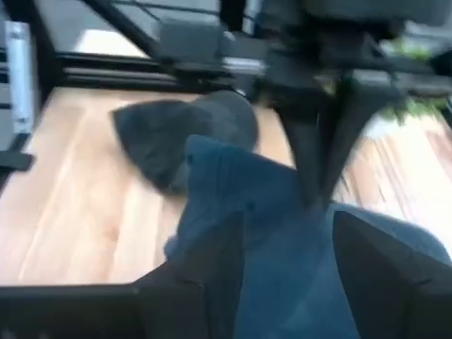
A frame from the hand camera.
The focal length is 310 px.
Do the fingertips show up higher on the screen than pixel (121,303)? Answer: Yes.
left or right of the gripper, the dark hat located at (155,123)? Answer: Left, judging by the image.
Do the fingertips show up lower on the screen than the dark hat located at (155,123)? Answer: Yes.
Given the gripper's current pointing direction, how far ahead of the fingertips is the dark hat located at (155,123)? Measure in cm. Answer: Around 32.3 cm forward.
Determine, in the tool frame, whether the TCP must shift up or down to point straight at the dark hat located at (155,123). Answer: Move down.
